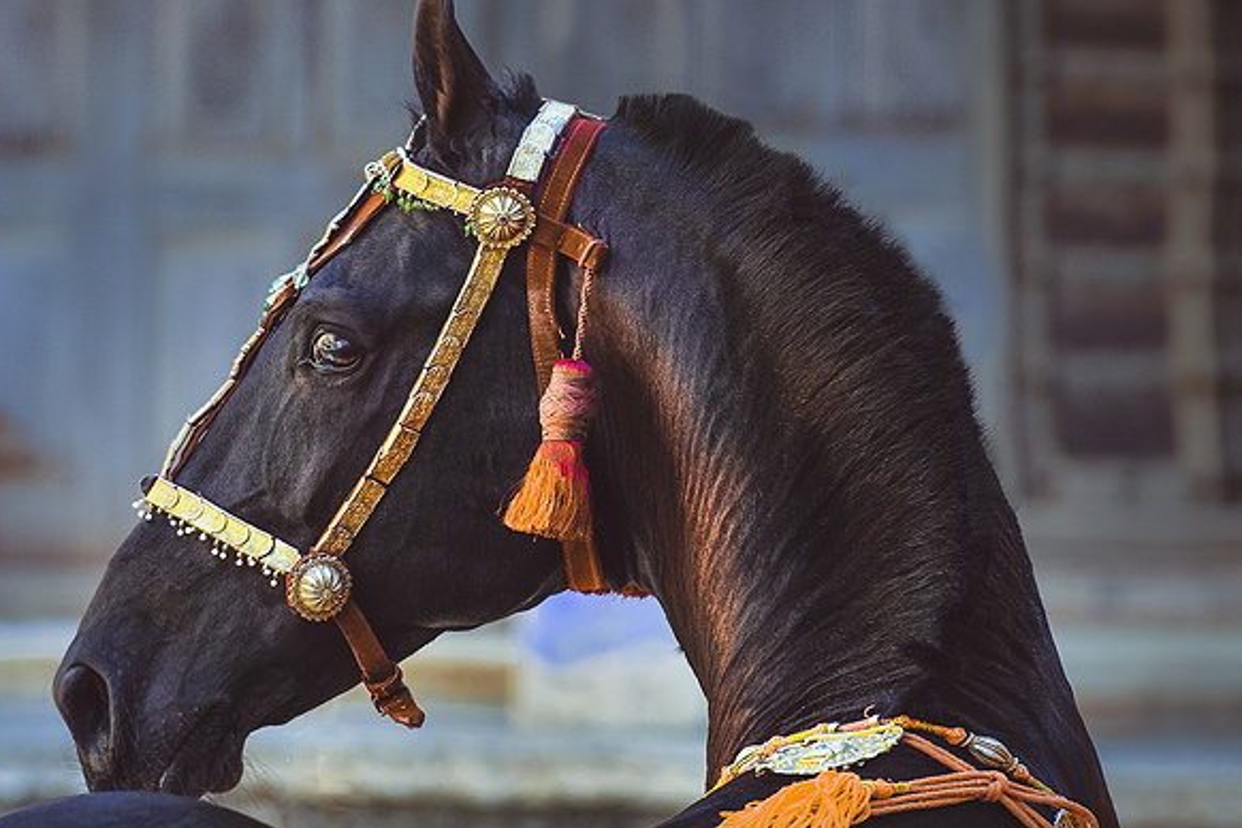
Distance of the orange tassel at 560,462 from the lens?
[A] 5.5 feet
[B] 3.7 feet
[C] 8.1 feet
C
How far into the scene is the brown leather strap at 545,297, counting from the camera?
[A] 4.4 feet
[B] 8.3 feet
B
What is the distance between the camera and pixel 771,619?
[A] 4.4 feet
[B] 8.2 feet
B
